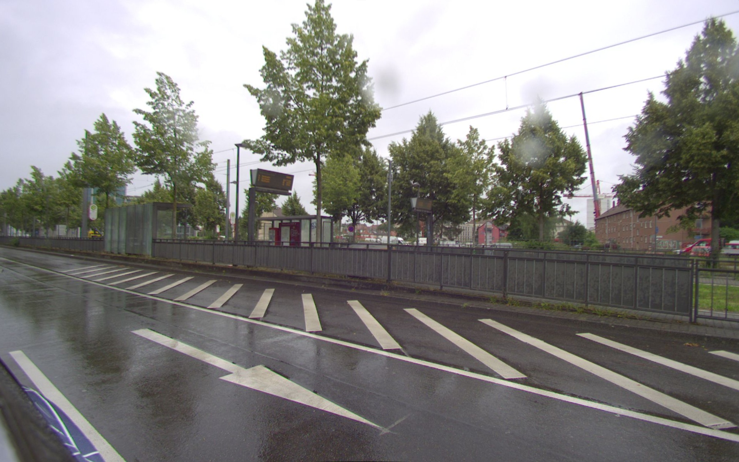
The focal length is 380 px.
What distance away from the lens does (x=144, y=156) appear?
1710cm

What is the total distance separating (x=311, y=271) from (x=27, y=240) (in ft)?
141

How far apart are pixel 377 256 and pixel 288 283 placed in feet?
10.1

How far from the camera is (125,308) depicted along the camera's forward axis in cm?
809

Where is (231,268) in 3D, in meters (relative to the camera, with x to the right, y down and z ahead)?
(-4.77, 1.36, 13.90)

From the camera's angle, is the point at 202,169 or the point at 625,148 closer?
the point at 202,169

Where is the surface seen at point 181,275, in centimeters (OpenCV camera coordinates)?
(-715, 173, 1504)

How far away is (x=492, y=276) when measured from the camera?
25.4ft

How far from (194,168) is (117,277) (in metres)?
5.89

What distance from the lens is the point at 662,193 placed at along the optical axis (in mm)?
26188

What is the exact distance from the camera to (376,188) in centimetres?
3925

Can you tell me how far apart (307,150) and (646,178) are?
24.9 metres

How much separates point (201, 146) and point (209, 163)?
841mm

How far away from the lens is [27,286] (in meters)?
12.1

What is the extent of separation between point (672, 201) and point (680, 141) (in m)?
3.56

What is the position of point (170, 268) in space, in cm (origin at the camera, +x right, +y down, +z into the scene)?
(-829, 163, 1650)

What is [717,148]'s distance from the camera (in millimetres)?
22123

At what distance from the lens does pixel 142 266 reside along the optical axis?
1780 cm

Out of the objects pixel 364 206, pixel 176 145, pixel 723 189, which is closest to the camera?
pixel 176 145

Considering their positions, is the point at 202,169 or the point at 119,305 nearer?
the point at 119,305

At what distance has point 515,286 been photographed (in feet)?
24.3

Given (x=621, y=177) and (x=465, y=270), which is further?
(x=621, y=177)

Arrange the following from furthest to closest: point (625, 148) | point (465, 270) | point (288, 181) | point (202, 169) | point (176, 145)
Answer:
1. point (625, 148)
2. point (202, 169)
3. point (176, 145)
4. point (288, 181)
5. point (465, 270)
